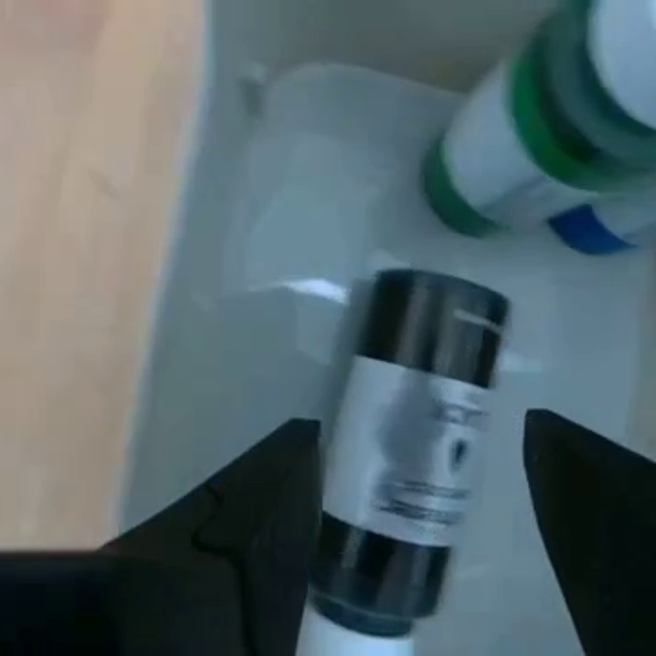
how far ahead along the gripper direction is the black food coloring bottle @ 420,447
Give it in metres. Round it. Answer in a sentence.
=> Moving straight along its axis, the tool tip reaches the level of the black food coloring bottle @ 420,447 after 0.01 m.
Need to align with the black food coloring bottle @ 420,447: what's my horizontal and vertical correction (metres)? Round it. Answer in a sentence.
=> Along its own axes, the gripper should go toward the black food coloring bottle @ 420,447 by 0.00 m left and 0.01 m down.
